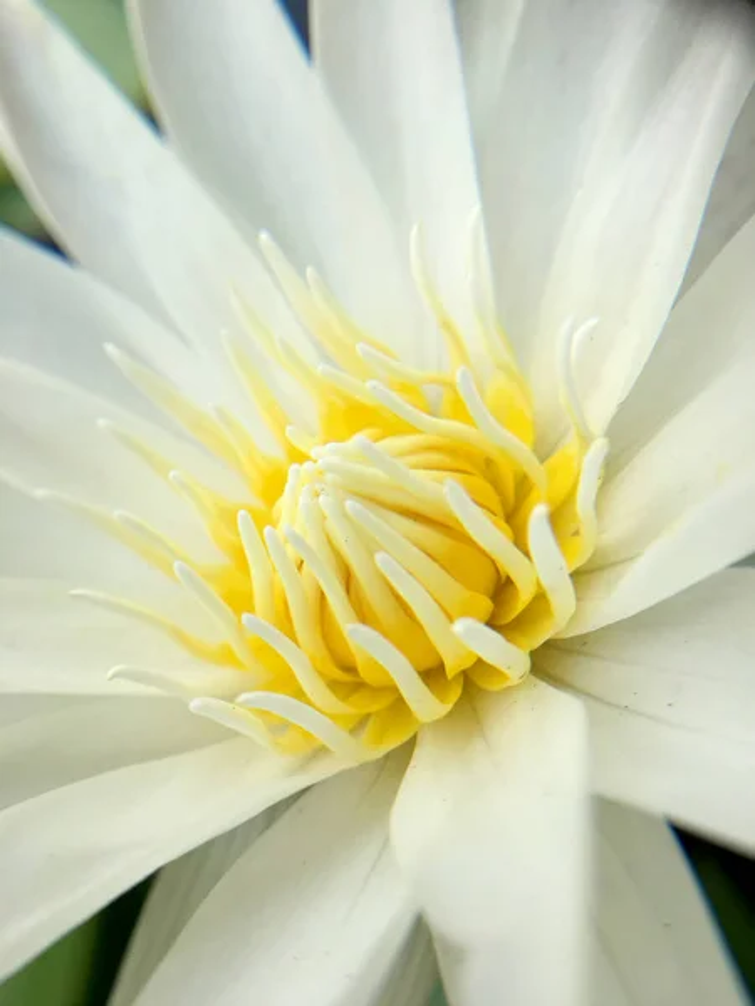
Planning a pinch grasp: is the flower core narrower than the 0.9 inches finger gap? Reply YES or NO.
NO.

